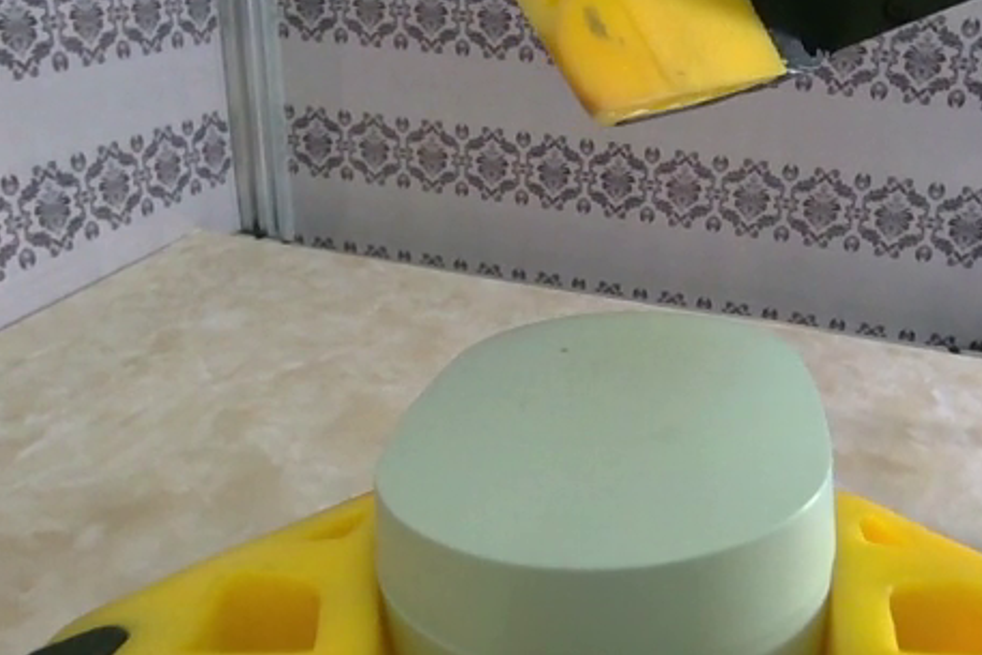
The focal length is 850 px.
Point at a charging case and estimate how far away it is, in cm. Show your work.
Pixel: (604, 510)
Edge pixels: (374, 527), (836, 527)
Size in pixels = 836 - 374 = 462 px
Physical size: about 4.0 cm
Distance = focal length * physical size / size in pixels = 850 * 4.0 / 462 = 7.4 cm
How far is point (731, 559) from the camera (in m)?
0.06
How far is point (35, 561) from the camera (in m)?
0.39
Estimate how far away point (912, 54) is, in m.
0.66
